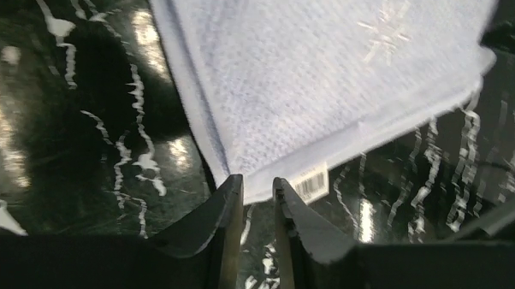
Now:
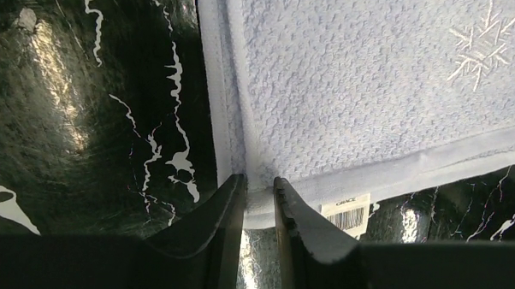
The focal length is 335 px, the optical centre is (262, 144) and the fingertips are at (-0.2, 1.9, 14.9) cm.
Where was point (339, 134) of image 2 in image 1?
[290, 120]
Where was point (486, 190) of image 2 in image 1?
[413, 140]
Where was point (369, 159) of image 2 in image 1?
[320, 134]
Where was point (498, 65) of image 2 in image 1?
[402, 42]
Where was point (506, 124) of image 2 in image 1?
[419, 86]
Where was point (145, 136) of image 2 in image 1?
[114, 143]
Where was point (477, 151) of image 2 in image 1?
[402, 111]
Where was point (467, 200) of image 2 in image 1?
[400, 150]
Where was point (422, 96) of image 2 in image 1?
[348, 77]
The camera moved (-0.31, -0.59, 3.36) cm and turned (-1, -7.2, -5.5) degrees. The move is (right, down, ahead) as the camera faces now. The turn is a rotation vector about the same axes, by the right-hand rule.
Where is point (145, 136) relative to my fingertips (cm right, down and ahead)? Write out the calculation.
Match in image 1: (114, 143)
Lens distortion: small
Corrected for the turn = (114, 143) rotated by (1, 7.2, 5.5) degrees = (163, 126)
Disparity in x = 163 - 145 = 18 px
Pixels from centre = 163 - 262 = -99 px
Depth = (focal length * move right - pixels from centre * move ahead) / disparity = (335 * (-0.31) - (-99) * 3.36) / 18 = (-103.85 - (-332.64)) / 18 = 228.79 / 18 = 12.7 cm
Right of the camera = (x - centre x) * depth / focal length = (145 - 262) * 12.7 / 335 = -4.4 cm
Down from the camera = (y - centre y) * depth / focal length = (136 - 144) * 12.7 / 335 = -0.3 cm
Offset = (right, down, depth) - fingertips = (-4.4, -0.3, 12.7) - (-0.2, 1.9, 14.9) = (-4.2, -2.2, -2.2) cm
Would the fingertips close on that exact spot? no
